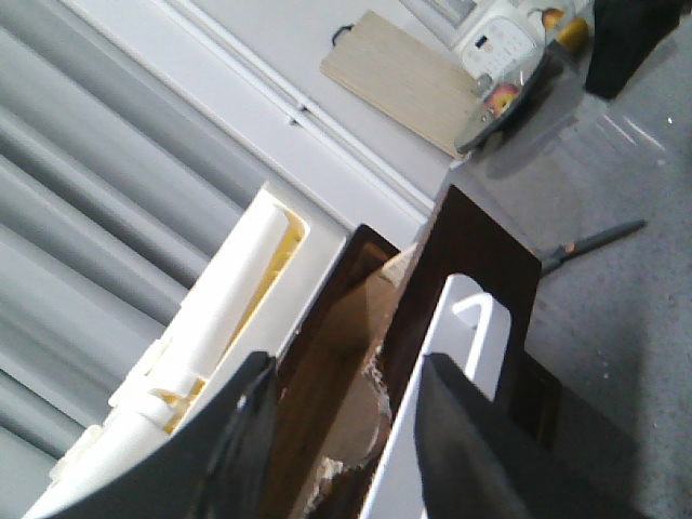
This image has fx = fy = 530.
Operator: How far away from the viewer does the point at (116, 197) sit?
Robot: around 0.874 m
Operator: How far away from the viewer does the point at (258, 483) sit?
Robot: around 0.094 m
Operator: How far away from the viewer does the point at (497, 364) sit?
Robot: around 0.228 m
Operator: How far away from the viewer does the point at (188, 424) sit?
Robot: around 0.077 m
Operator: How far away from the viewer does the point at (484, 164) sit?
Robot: around 1.005 m
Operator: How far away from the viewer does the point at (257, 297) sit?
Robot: around 0.347 m
